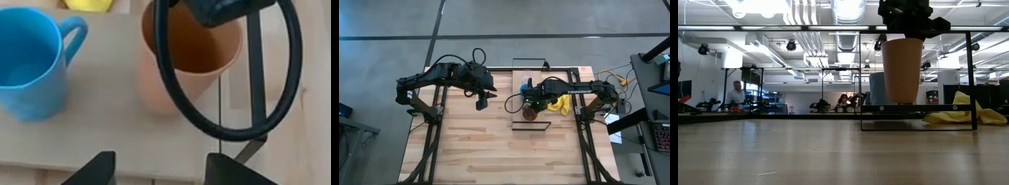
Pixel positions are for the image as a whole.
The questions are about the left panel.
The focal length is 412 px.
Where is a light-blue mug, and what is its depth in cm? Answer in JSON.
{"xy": [21, 62], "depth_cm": 45.4}
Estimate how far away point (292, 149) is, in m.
0.482
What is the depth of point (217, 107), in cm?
45.8
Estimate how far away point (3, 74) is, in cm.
44.3
